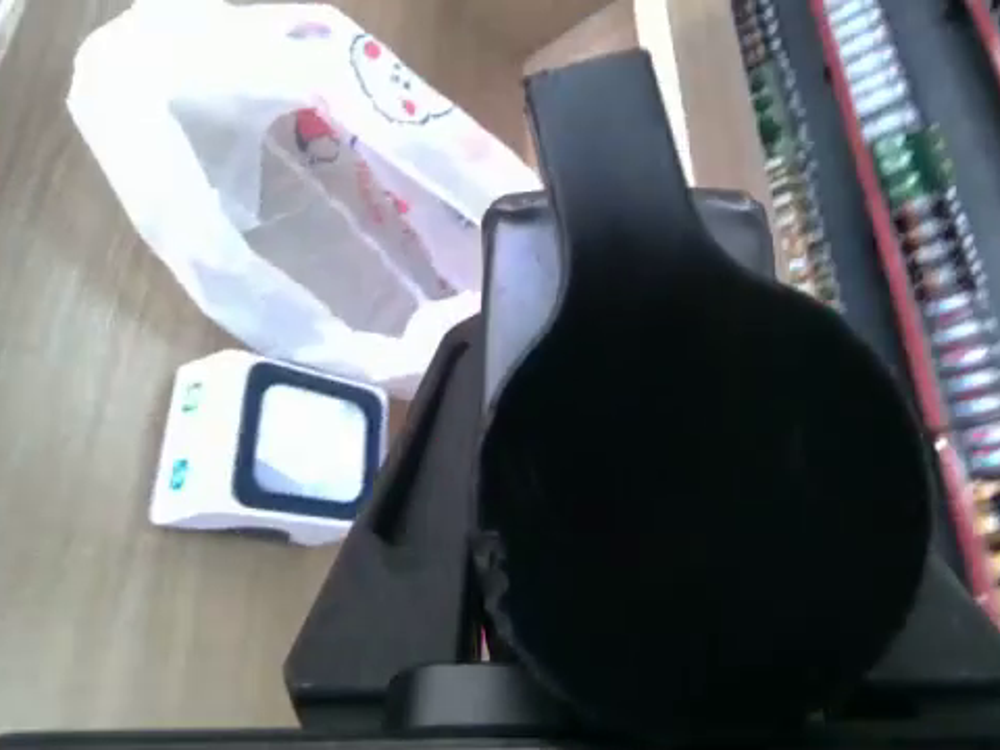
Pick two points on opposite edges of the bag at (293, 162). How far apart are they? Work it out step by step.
Actual span ≈ 20.4 cm
Endpoints: (185, 290), (388, 50)
Apparent span = √((388 − 185)² + (290 − 50)²) = 314 px
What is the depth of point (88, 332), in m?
0.359
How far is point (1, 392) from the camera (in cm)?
32.0
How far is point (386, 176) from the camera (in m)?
0.527
